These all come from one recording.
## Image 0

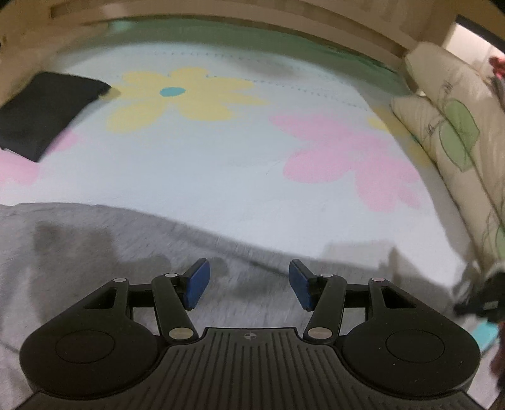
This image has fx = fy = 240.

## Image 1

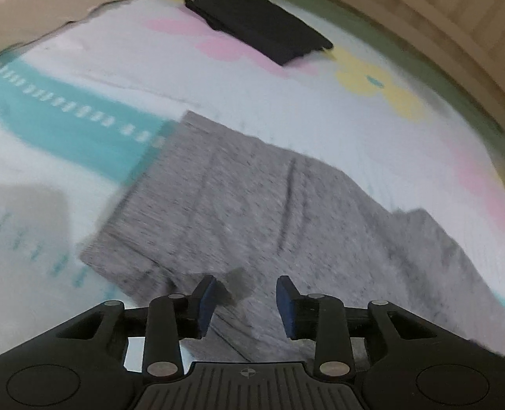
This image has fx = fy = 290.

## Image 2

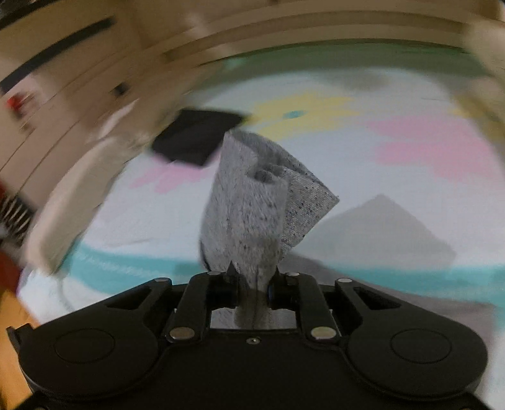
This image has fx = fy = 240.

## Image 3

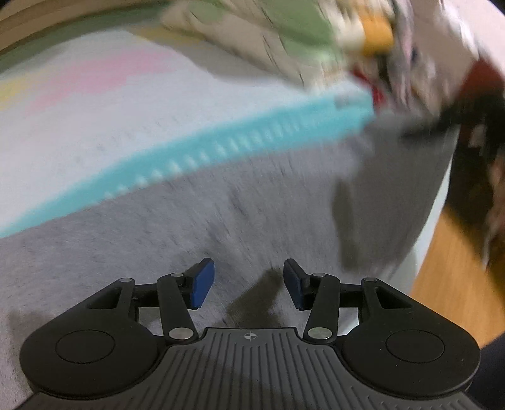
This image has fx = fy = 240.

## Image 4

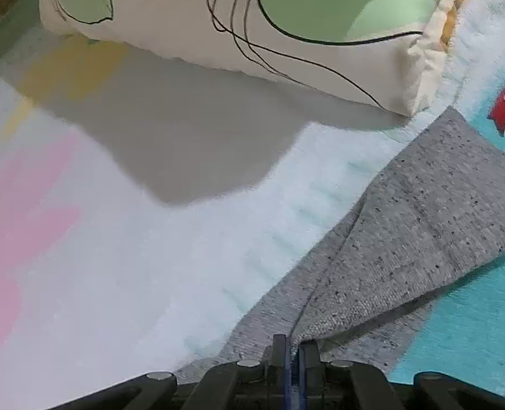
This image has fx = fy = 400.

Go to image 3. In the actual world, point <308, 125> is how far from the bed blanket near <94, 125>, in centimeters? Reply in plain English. Roughly 27.0 cm.
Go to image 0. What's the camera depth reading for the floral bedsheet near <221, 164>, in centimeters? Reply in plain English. Roughly 29.7 cm from the viewpoint.
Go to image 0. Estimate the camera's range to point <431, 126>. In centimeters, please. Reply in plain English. Looks like 40.4 cm.
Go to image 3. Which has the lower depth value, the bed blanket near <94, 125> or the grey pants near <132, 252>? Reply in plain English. The nearer one is the grey pants.
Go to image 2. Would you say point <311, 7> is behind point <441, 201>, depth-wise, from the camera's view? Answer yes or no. Yes
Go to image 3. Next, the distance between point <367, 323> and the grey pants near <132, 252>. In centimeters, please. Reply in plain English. 14.3 cm or so.
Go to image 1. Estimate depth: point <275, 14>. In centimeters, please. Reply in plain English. Its depth is about 51.6 cm.
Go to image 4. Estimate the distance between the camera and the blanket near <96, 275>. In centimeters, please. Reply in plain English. Approximately 25.3 cm.
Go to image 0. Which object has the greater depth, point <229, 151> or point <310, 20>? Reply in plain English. The more distant is point <310, 20>.
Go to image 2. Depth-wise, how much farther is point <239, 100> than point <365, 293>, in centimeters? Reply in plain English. I'd say 68.8 cm.
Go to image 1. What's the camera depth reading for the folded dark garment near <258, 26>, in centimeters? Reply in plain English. The folded dark garment near <258, 26> sits about 46.0 cm away.
